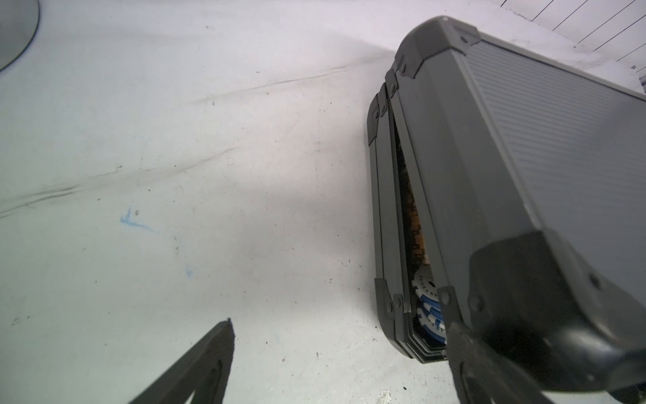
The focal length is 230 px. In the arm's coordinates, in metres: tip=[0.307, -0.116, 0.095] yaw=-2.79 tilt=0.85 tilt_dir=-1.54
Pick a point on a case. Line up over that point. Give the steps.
Case: at (524, 139)
Spot straight below the gripper: (296, 310)
Gap right in the image ~ 0.106 m
Gap up in the image ~ 0.090 m
Image right, in the arm's axes = (cos(yaw), sin(yaw)) = (cos(-2.79), sin(-2.79)) = (-0.939, -0.344)
Image up, in the arm's axes = (-sin(yaw), cos(yaw)) = (0.344, -0.939)
Move = gap right * image right + gap up * image up = 0.106 * (-0.939, -0.344) + 0.090 * (0.344, -0.939) = (-0.069, -0.121) m
New position = tip + move = (0.307, -0.116) + (-0.069, -0.121) = (0.238, -0.237) m
Length of the move = sqrt((-0.069)**2 + (-0.121)**2) = 0.139 m
Lined up to begin with (within 0.02 m)? 0.139 >= 0.02, so no
